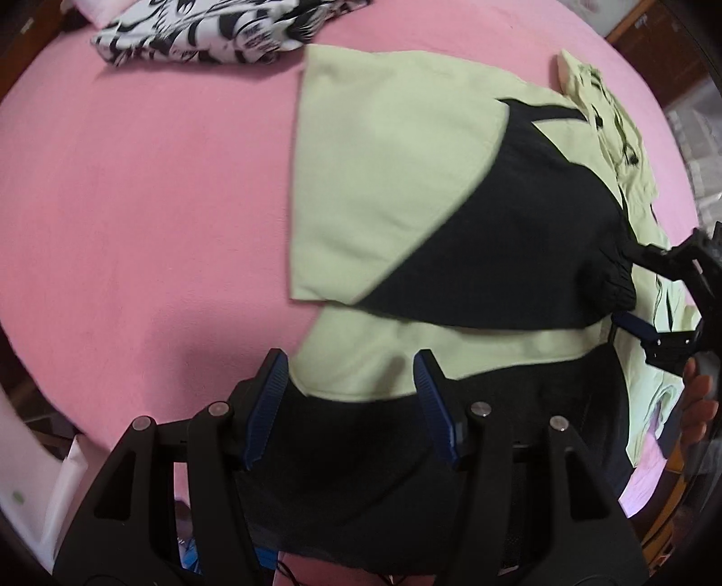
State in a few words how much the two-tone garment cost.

Can't tell from the photo

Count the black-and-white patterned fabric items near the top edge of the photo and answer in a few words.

One patterned item

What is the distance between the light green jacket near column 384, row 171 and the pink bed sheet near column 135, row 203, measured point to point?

About 17.5 cm apart.

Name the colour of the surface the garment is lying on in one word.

Pink

